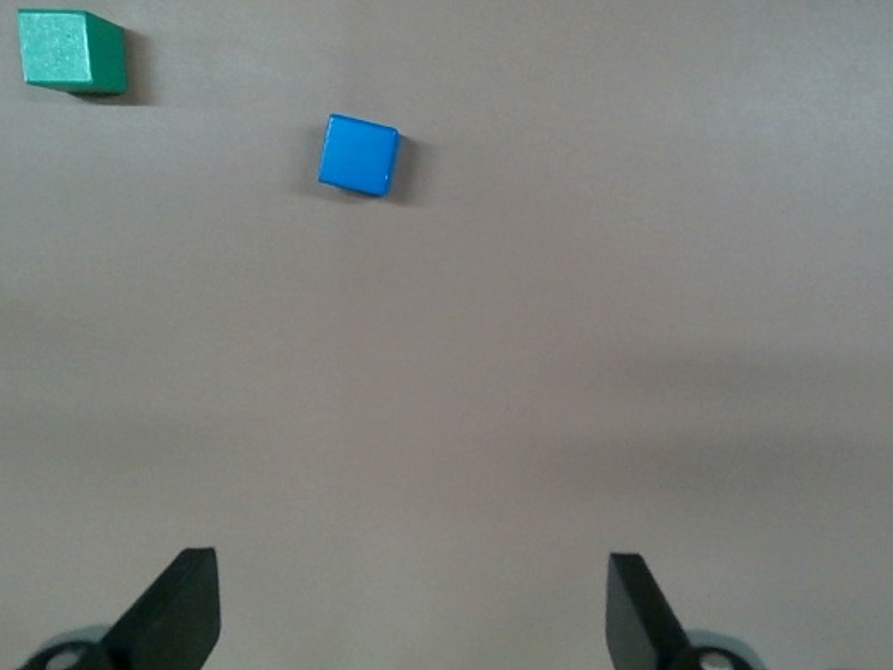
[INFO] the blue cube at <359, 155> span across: 5.3 centimetres.
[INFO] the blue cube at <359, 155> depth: 48.1 centimetres.
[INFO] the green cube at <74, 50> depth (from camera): 46.4 centimetres.
